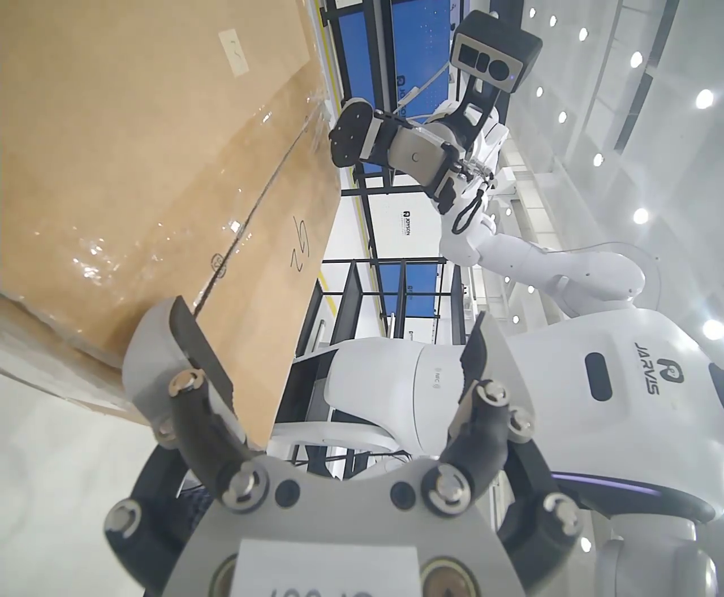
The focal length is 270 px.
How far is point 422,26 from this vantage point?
204.5 cm

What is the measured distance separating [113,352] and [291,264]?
0.476ft

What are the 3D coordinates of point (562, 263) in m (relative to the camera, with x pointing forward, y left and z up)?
(0.511, -0.422, 0.078)

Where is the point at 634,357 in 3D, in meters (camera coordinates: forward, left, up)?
(0.323, -0.372, -0.070)

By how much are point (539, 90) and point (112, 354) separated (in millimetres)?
6613

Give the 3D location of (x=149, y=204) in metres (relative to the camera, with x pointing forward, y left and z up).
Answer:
(0.092, 0.069, 0.034)

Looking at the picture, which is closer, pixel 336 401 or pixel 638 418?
pixel 638 418

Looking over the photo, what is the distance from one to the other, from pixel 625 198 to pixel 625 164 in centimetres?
43.9

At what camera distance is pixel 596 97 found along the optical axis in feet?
11.142

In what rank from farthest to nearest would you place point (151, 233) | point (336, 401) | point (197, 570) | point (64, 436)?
point (336, 401) → point (64, 436) → point (151, 233) → point (197, 570)

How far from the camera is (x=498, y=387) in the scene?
3.17 inches

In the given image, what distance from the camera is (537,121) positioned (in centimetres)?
451.2

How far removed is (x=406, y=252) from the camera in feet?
12.338

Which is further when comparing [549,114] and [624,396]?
[549,114]

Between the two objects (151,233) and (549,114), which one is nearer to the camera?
(151,233)

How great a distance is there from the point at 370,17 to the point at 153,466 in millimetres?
923

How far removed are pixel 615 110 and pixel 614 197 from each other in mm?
1123

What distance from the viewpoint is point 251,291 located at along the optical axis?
16.2 centimetres

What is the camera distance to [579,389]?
0.350m

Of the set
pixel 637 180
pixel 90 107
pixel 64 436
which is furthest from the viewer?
pixel 637 180

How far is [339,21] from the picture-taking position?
83.32 inches

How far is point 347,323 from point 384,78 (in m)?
1.178

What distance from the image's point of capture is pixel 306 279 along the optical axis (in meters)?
0.245
